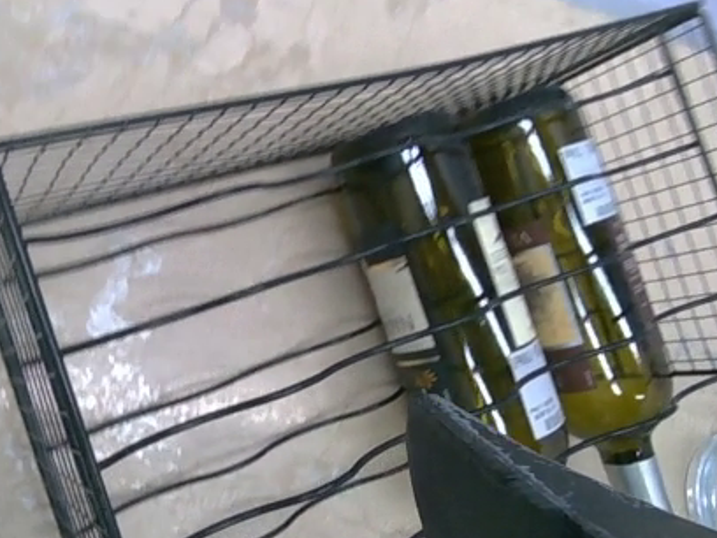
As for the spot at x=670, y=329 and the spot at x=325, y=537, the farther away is the spot at x=670, y=329.
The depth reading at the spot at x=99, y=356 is 368 mm.
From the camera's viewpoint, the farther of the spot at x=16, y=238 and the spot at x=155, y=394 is the spot at x=155, y=394.
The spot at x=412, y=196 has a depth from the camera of 399 mm.
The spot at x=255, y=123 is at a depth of 309 mm.
